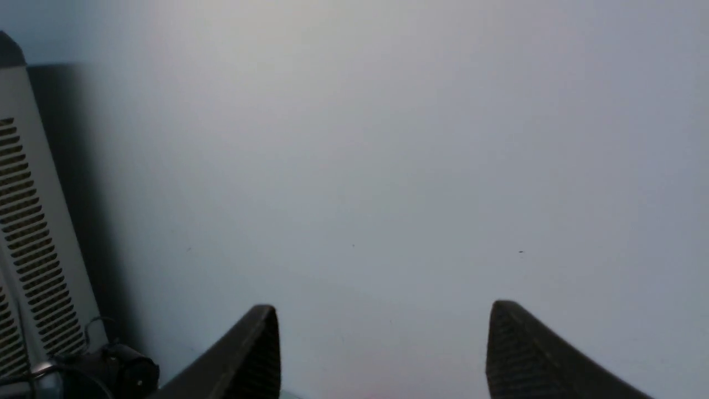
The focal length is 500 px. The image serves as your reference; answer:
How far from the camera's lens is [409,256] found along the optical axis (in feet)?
2.339

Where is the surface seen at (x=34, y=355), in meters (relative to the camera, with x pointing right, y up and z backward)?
(-0.633, -0.281, -0.964)

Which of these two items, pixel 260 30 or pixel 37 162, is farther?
pixel 37 162

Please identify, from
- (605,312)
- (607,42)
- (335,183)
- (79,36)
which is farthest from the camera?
(79,36)

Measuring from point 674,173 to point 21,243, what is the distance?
1.034m

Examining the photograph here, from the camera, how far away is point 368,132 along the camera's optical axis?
66.1 cm

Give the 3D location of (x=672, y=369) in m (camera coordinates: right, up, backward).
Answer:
(0.358, -0.187, -0.587)

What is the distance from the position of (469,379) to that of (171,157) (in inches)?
24.38

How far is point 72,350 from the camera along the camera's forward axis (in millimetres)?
1033

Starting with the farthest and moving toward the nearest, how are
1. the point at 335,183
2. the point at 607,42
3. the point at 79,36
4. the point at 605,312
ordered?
the point at 79,36 → the point at 335,183 → the point at 605,312 → the point at 607,42

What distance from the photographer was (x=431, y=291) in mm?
720

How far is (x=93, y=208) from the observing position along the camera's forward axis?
3.570ft

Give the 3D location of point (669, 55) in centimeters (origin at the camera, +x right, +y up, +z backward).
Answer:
(28.1, 14.1, -46.4)

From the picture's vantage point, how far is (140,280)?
1.112 m

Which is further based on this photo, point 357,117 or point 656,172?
point 357,117

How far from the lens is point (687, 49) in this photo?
0.456 metres

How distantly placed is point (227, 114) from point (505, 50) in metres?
0.434

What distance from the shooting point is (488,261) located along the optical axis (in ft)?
2.131

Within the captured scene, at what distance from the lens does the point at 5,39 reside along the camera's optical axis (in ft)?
2.903

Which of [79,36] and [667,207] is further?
[79,36]

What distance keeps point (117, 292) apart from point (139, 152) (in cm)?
43.1

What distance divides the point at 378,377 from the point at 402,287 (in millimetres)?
205

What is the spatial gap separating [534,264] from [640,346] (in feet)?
0.498
